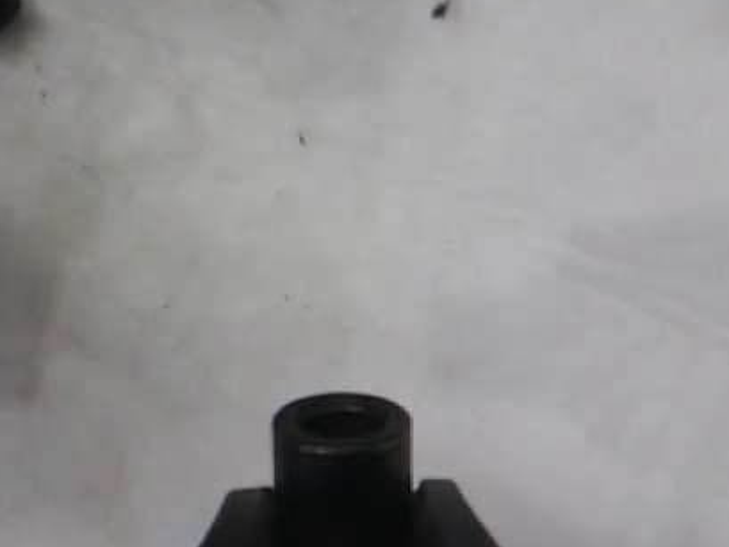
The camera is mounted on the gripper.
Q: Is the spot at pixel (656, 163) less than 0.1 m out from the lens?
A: No.
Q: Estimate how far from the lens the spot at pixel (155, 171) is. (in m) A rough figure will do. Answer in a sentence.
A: The estimated depth of the spot at pixel (155, 171) from the camera is 0.21 m.
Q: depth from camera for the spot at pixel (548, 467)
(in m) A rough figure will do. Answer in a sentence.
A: From the viewpoint of this photo, the spot at pixel (548, 467) is 0.21 m away.
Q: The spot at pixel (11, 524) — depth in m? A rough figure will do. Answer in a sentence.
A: Looking through the camera, the spot at pixel (11, 524) is about 0.22 m away.
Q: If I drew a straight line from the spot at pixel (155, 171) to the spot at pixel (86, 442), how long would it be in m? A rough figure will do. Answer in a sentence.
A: The direct distance between the spot at pixel (155, 171) and the spot at pixel (86, 442) works out to 0.07 m.
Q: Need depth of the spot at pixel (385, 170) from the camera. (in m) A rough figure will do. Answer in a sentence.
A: The camera's distance to the spot at pixel (385, 170) comes out to 0.20 m.
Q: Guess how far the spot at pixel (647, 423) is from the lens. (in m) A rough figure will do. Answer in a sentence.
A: The spot at pixel (647, 423) lies at roughly 0.21 m from the camera.
